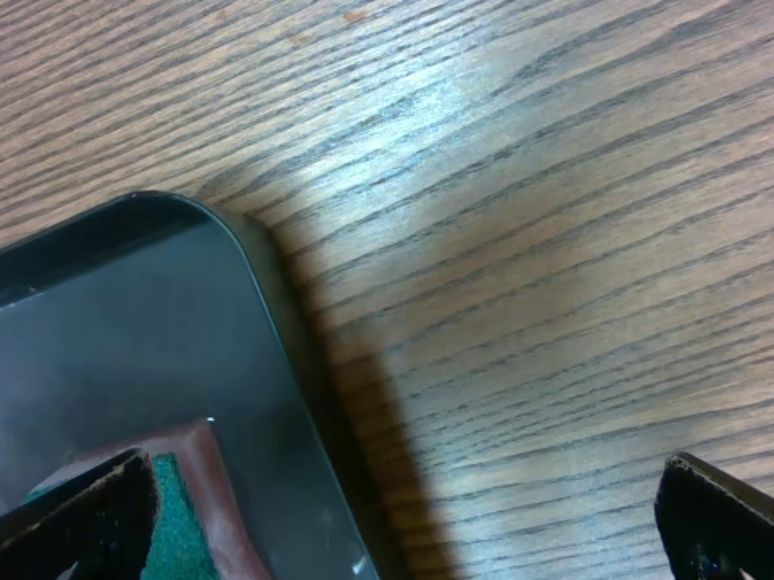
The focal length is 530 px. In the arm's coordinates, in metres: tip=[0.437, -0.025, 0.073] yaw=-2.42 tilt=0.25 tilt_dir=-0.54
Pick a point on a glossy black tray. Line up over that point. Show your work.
Glossy black tray: at (73, 355)
Going straight down, the gripper lands at: (423, 348)
Offset right in the picture ≈ -0.123 m
Offset up in the picture ≈ -0.006 m
Picture right, in the arm's axes = (cos(yaw), sin(yaw)) = (cos(-2.42), sin(-2.42)) = (-0.751, -0.661)
Picture up, in the arm's axes = (-sin(yaw), cos(yaw)) = (0.661, -0.751)
Move = offset right × picture right + offset up × picture up = -0.123 × (-0.751, -0.661) + (-0.006) × (0.661, -0.751) = (0.088, 0.086) m
Target = tip + move = (0.437, -0.025) + (0.088, 0.086) = (0.525, 0.061) m
Length of the move = √(0.088² + 0.086²) = 0.123 m
Already lined up (within 0.02 m)? 0.123 ≥ 0.02, so no
